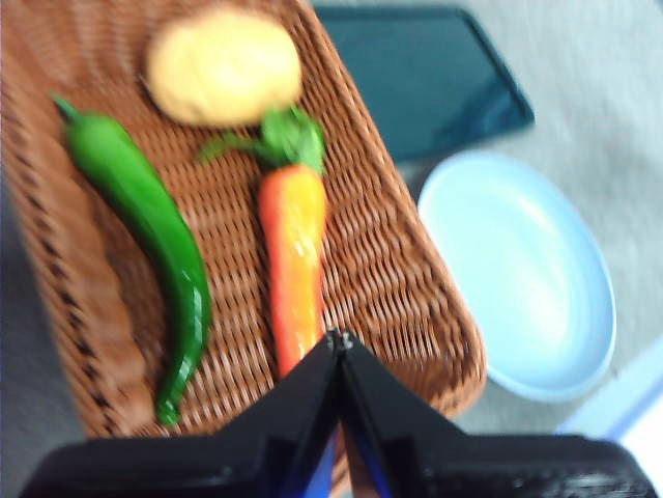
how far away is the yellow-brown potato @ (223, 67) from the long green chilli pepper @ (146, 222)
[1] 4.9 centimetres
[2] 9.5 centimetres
[2]
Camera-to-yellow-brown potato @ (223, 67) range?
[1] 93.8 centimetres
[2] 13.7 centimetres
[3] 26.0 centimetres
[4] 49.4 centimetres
[3]
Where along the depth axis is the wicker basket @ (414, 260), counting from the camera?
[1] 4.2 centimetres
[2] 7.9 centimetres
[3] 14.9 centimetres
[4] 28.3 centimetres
[4]
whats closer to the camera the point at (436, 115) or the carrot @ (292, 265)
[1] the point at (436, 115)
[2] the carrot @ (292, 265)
[2]
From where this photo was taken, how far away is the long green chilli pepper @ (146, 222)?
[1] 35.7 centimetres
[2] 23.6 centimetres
[2]
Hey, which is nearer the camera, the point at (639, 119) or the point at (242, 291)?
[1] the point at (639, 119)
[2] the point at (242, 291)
[2]
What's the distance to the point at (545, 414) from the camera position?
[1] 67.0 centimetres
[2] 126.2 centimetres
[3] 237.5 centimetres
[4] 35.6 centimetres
[4]
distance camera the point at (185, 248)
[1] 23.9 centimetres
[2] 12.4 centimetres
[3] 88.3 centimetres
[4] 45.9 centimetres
[1]
